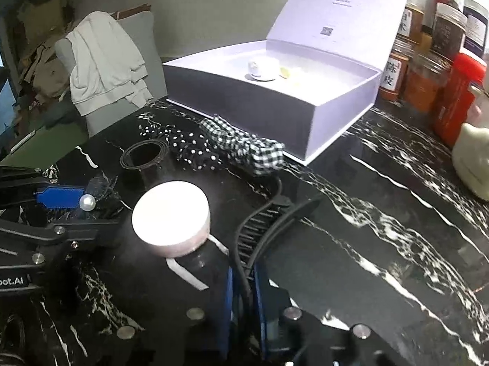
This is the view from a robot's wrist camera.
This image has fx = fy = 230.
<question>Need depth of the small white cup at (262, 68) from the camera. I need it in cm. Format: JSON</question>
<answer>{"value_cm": 29.3}</answer>
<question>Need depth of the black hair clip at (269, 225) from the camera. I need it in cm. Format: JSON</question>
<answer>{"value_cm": 14.5}</answer>
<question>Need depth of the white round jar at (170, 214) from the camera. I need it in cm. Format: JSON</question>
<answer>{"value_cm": 13.4}</answer>
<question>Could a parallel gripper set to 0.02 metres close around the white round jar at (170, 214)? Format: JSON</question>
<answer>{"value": false}</answer>
